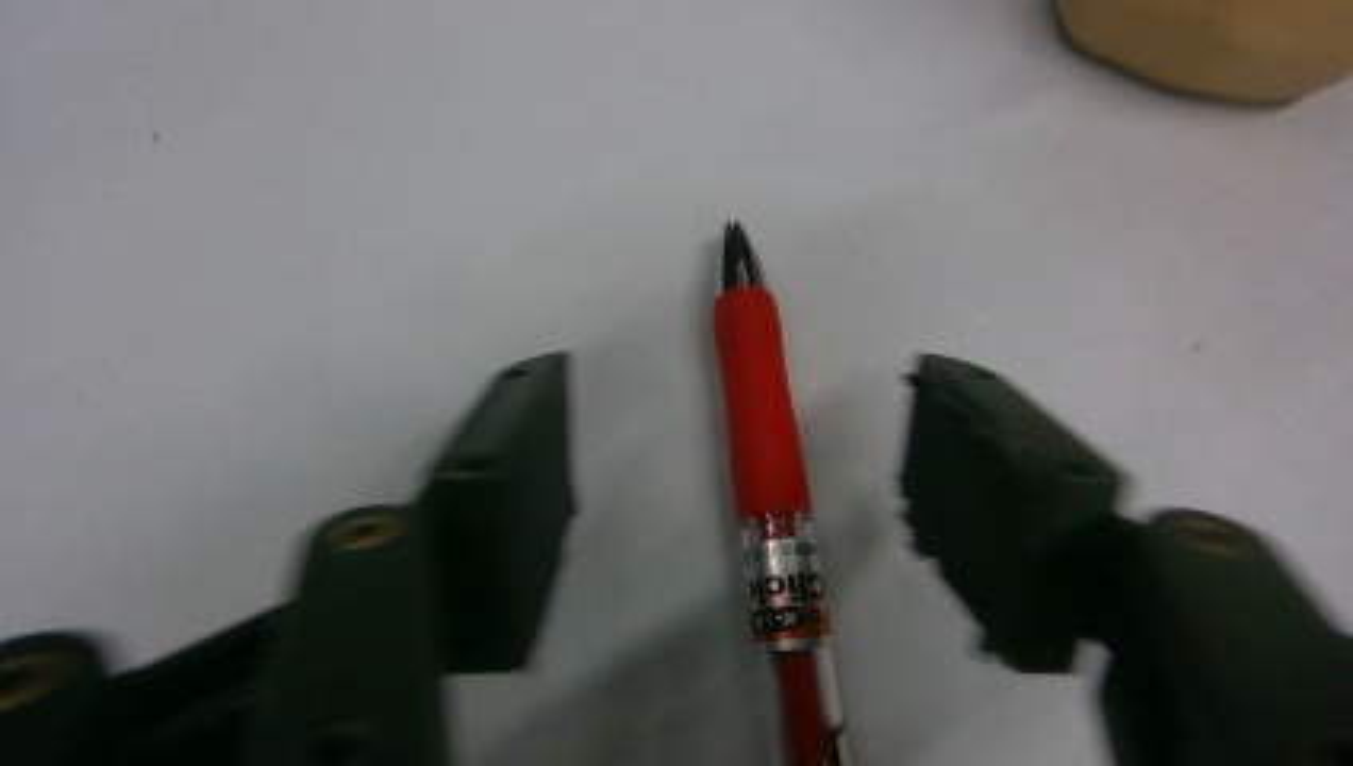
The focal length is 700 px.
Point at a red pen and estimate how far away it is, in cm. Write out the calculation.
Pixel: (761, 426)
Edges: (736, 500), (809, 490)
Size in the image = √((809 - 736)² + (500 - 490)²) = 74 px
True size ≈ 1.1 cm
Depth = focal length · true size / size in the image = 700 · 1.1 / 74 = 10.4 cm
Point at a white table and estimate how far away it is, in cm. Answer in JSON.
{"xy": [240, 193], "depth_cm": 14.1}
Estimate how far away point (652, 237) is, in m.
0.136
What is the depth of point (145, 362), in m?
0.127
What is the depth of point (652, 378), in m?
0.125
